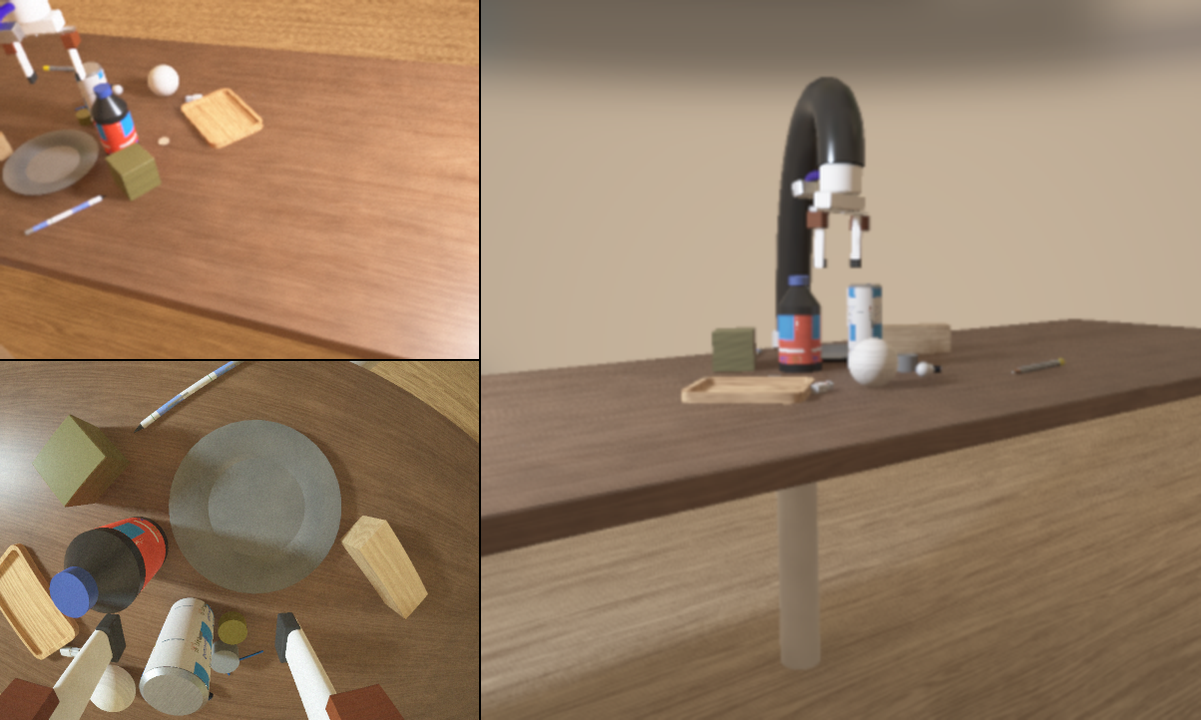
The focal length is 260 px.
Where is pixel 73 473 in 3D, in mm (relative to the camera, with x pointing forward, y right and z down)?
(192, -148, -61)

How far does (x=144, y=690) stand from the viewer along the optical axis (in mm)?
158

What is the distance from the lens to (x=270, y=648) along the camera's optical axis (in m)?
0.307

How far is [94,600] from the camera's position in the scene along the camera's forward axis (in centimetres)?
13.7

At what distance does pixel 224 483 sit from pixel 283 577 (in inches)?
4.67

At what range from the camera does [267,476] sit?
263 mm

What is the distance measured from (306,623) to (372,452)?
0.734 ft

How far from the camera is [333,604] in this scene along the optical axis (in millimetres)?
301

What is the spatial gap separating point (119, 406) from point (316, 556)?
0.278 metres

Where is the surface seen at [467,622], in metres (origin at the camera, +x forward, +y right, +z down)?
(0.335, 0.433, 0.152)

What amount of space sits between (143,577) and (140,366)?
238mm

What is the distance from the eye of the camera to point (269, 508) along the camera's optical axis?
27.0cm

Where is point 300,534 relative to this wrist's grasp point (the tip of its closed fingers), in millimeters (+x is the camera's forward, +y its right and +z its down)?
(151, 88, -55)

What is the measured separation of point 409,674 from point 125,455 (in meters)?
0.544

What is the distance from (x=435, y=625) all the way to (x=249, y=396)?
43.6cm

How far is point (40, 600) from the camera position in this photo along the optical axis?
274 millimetres

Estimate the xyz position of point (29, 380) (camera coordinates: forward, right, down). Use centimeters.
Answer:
(21.8, -28.1, -22.3)

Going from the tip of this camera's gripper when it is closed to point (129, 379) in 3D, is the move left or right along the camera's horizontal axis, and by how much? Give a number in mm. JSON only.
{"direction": "left", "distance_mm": 102}

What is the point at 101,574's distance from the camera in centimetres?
14.8

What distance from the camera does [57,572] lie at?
0.889ft
